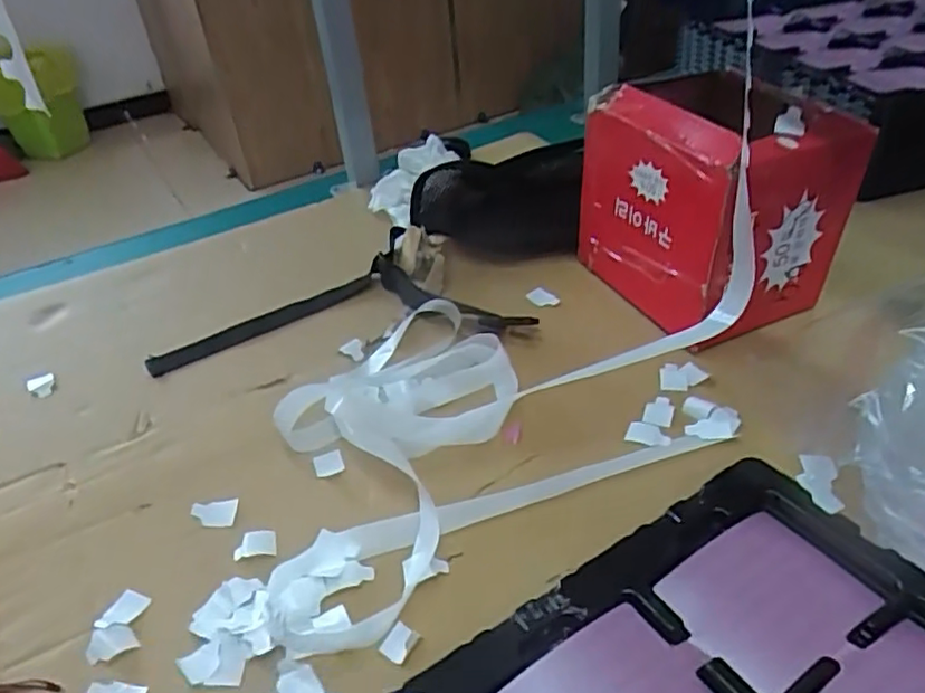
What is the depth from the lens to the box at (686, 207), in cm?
54.5
